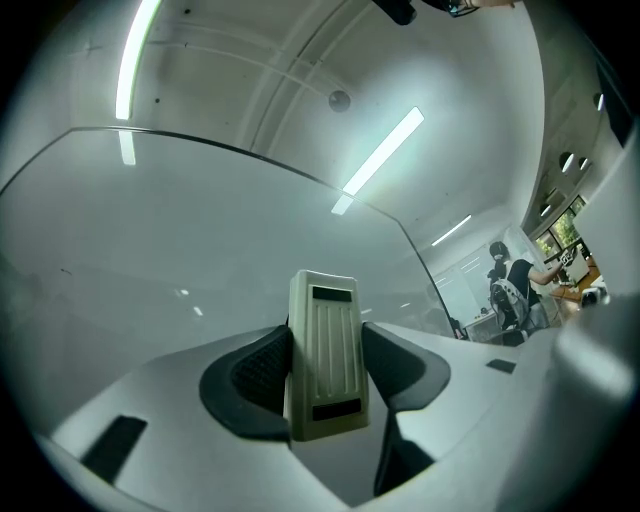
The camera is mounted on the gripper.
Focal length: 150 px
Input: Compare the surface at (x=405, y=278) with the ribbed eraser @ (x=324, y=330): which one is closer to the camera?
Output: ribbed eraser @ (x=324, y=330)
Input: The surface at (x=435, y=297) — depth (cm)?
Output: 42.0
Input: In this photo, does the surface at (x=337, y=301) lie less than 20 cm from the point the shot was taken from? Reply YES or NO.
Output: YES
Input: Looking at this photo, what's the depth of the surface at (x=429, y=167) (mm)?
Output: 2495
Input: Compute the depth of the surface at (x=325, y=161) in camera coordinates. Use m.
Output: 2.220
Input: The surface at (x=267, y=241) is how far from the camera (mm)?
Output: 212
